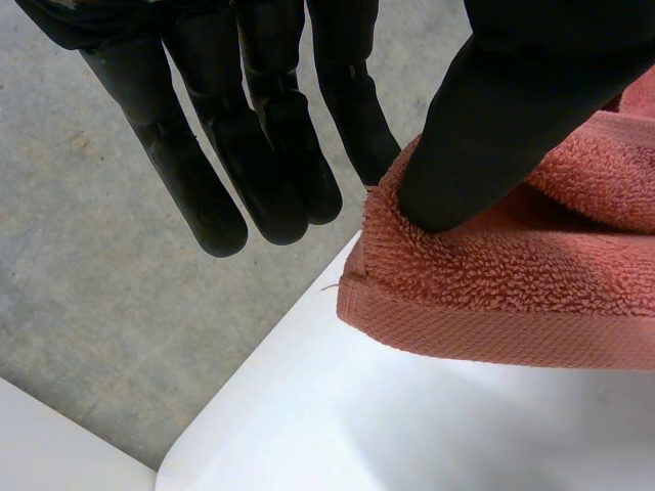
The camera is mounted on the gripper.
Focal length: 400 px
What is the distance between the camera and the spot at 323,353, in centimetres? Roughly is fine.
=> 49 centimetres
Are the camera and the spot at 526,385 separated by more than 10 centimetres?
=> yep
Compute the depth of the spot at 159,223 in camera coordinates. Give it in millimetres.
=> 620 millimetres
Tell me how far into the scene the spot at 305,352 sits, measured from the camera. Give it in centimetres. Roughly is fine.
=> 53 centimetres
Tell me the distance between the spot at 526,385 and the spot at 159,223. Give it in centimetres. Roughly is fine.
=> 55 centimetres
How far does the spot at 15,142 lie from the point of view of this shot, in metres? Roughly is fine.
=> 0.55 metres
